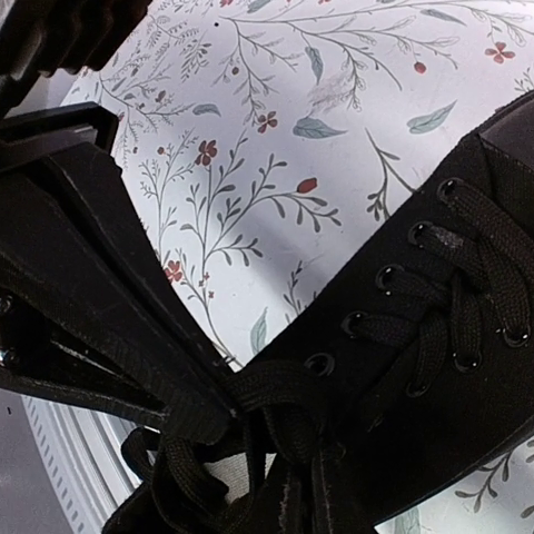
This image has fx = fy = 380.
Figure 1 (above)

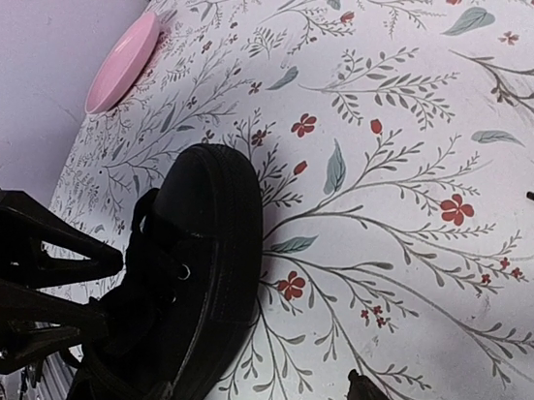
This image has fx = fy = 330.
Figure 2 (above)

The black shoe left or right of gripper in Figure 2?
Left

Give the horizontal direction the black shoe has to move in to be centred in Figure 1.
Left

